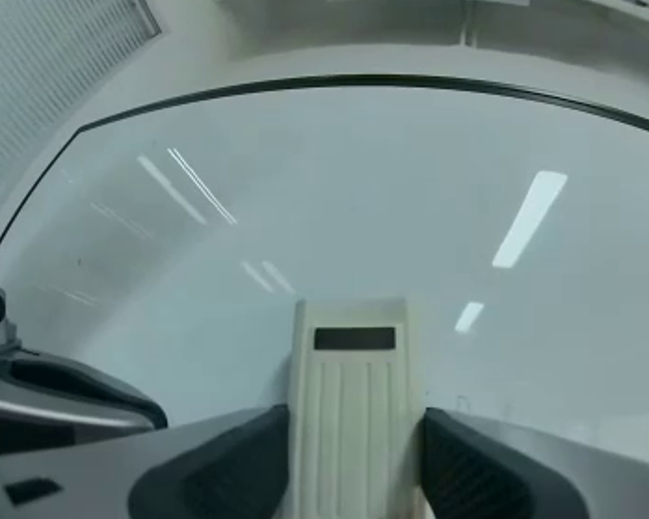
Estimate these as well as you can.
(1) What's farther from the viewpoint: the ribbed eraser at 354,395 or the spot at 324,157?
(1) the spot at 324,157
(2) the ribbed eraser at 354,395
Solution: 1
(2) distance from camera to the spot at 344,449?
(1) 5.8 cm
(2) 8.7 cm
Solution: 2
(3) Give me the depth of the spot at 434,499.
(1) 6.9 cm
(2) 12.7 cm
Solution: 1
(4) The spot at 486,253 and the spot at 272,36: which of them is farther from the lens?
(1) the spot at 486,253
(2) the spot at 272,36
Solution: 2
